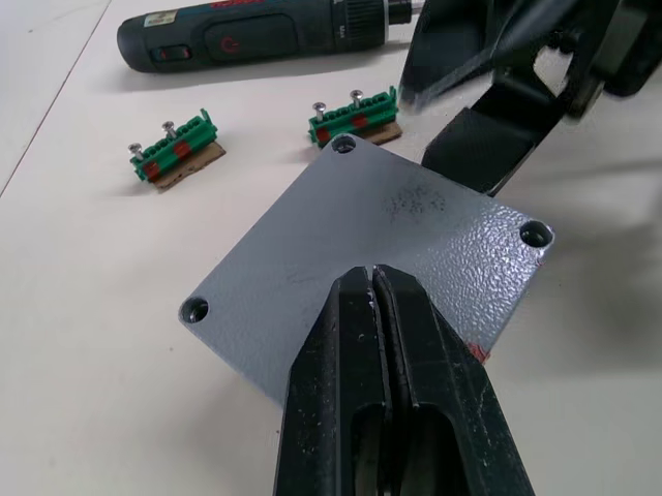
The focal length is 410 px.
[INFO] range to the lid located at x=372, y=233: 0.12 m
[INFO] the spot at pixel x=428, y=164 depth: 0.15 m
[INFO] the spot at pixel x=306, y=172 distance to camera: 0.13 m
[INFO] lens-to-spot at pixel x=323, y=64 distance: 0.26 m
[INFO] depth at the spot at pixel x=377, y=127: 0.22 m
